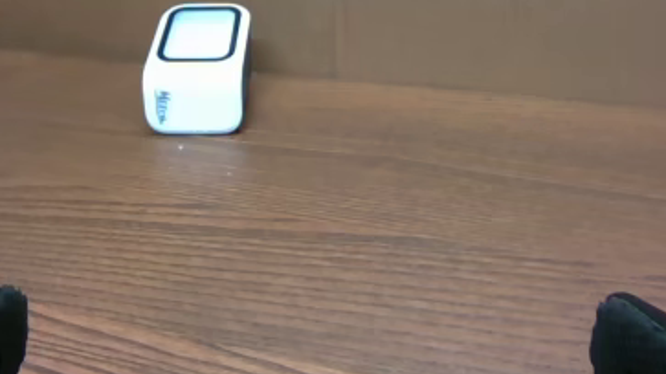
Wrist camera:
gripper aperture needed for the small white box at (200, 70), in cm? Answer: 9.4 cm
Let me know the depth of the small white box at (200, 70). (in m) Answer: 0.527 m
